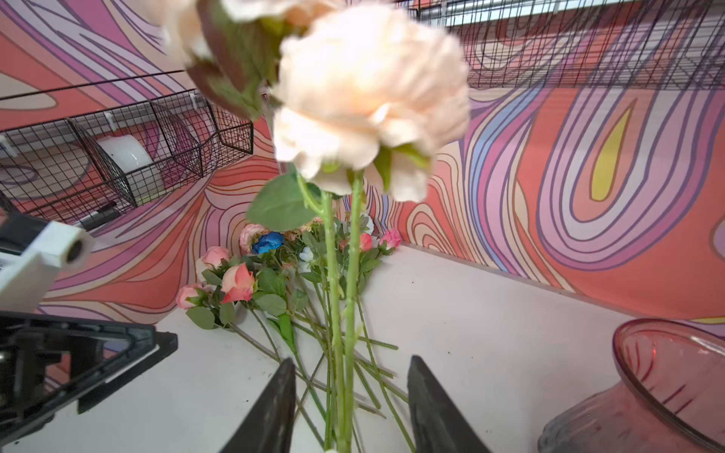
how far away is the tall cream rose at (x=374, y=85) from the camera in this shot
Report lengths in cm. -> 7.0 cm
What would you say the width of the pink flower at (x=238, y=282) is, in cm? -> 6.0 cm
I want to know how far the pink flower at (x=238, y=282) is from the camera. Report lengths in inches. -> 19.8 in
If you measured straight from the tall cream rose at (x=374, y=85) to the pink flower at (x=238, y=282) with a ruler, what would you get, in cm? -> 50.6 cm
